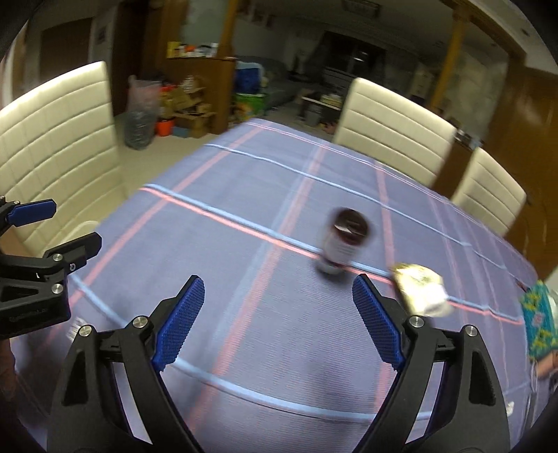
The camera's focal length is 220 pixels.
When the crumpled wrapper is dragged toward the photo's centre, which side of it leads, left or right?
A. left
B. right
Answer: A
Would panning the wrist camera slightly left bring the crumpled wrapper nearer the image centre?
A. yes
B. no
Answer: B
